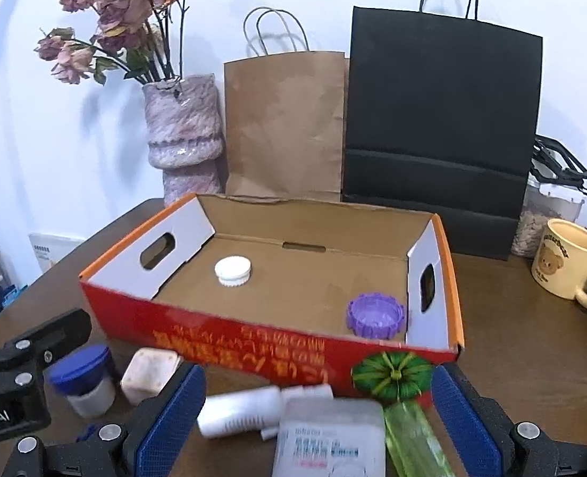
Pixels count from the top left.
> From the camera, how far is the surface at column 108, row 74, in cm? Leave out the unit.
58.2
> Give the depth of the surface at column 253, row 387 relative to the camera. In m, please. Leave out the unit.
0.237
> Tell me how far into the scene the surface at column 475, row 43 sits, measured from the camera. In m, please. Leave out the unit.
0.302
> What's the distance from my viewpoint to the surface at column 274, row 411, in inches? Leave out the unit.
7.6
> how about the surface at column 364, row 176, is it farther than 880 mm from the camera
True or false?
false
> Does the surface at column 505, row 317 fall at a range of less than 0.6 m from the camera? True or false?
true
